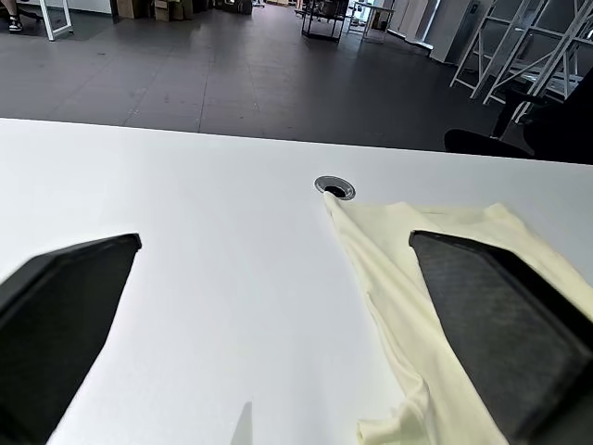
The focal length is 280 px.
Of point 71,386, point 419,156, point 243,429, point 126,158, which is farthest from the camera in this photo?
point 419,156

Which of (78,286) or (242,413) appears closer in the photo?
(78,286)

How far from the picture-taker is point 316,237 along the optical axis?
1.073ft

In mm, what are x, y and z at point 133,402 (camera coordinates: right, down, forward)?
(-101, 104, 174)

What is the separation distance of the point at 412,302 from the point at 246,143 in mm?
363

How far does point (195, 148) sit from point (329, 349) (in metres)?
0.358

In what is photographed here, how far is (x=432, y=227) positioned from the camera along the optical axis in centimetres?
38.5

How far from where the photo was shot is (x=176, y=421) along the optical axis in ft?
0.561

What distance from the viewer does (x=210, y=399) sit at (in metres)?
0.183

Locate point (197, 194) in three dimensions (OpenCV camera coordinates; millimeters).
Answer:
(-124, -51, 351)

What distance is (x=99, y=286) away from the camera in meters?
0.076

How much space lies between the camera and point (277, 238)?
0.314 meters

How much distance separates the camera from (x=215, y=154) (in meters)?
0.433

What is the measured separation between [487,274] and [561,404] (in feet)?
0.084

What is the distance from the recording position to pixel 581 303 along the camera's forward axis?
315 millimetres

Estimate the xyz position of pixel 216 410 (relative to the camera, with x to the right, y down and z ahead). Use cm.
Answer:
(-5.1, 11.1, 17.9)

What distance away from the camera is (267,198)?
370 mm

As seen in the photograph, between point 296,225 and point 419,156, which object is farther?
point 419,156

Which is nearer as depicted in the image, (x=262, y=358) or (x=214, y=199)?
(x=262, y=358)

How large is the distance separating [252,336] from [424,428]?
0.136m

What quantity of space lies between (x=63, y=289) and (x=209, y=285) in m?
0.194

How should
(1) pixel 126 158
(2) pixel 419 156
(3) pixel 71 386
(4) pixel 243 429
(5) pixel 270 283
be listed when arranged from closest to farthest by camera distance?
(3) pixel 71 386 < (4) pixel 243 429 < (5) pixel 270 283 < (1) pixel 126 158 < (2) pixel 419 156

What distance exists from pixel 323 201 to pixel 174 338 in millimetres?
253
